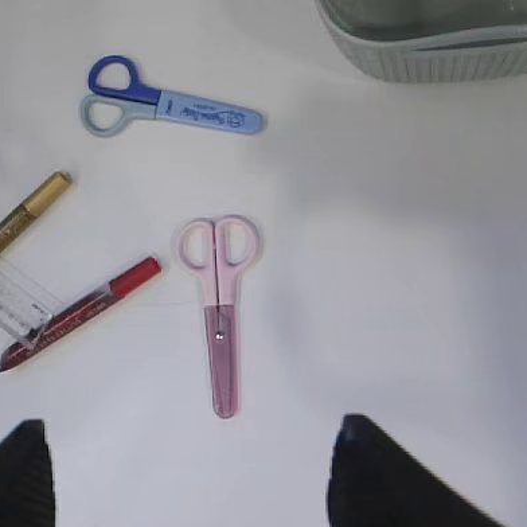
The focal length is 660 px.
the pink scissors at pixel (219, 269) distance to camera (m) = 0.407
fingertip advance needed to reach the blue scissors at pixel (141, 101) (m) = 0.344
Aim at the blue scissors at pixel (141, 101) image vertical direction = up
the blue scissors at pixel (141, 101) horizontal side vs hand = left
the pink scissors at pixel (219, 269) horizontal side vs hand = right
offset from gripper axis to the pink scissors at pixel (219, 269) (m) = right 0.025 / down 0.079
